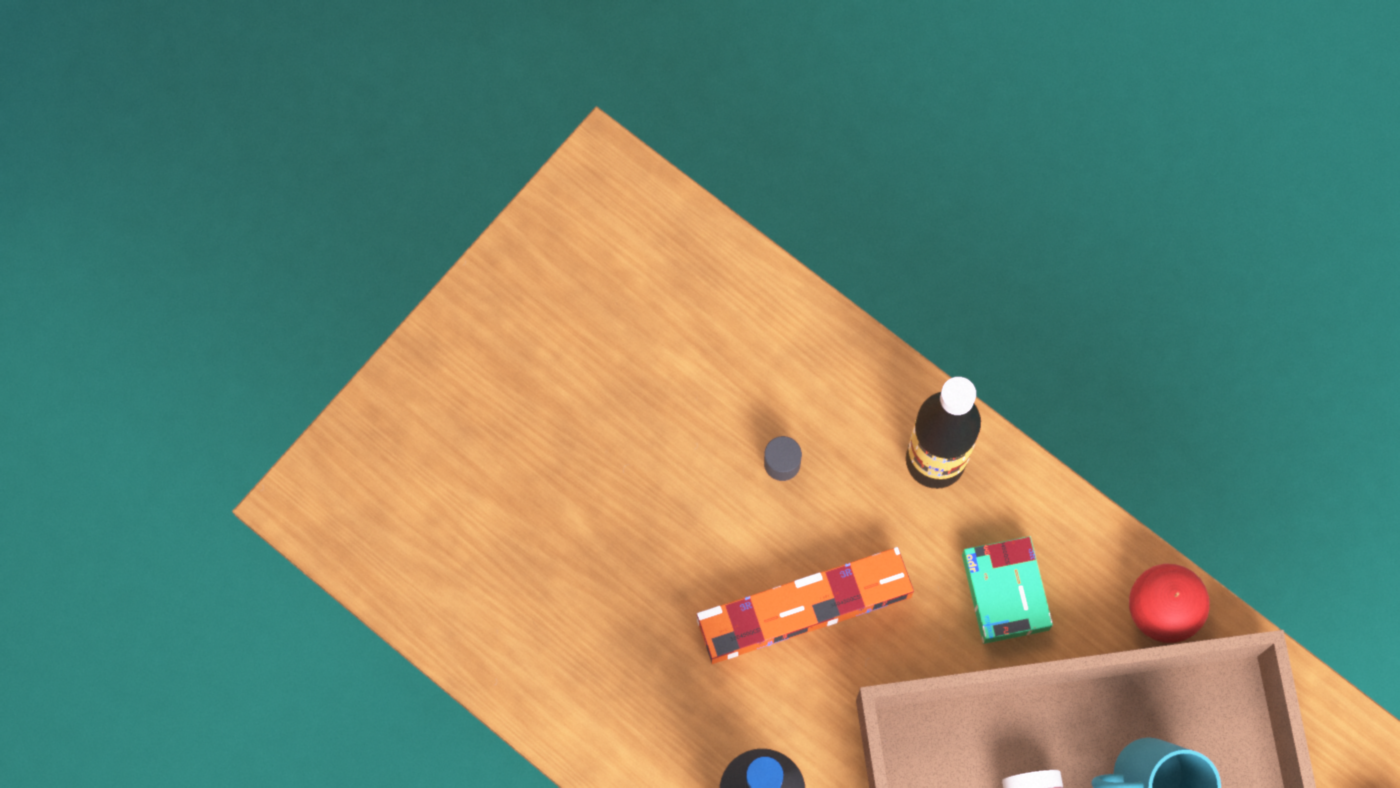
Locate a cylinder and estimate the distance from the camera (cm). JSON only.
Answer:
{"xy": [782, 458], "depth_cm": 229.7}

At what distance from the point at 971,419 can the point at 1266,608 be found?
1013mm

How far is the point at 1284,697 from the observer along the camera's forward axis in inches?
86.32

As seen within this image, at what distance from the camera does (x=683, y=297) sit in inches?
93.82

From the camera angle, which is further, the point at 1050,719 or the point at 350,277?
the point at 350,277

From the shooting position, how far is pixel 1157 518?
120.52 inches

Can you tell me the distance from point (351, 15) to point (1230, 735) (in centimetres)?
165.5

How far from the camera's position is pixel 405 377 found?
2361mm

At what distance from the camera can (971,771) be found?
2244 millimetres

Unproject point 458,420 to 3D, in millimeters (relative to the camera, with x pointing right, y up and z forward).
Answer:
(-240, -26, 2348)

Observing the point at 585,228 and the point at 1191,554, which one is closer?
the point at 585,228

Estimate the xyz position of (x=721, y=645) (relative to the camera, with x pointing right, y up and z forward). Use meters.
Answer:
(0.020, -0.239, 2.246)

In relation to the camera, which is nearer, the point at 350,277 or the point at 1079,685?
the point at 1079,685

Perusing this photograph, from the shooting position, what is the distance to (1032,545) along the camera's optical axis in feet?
7.481

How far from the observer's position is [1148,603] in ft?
7.310

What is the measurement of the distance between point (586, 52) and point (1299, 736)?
4.949 ft

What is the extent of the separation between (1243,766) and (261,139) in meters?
1.639

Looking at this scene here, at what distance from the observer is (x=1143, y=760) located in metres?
2.160
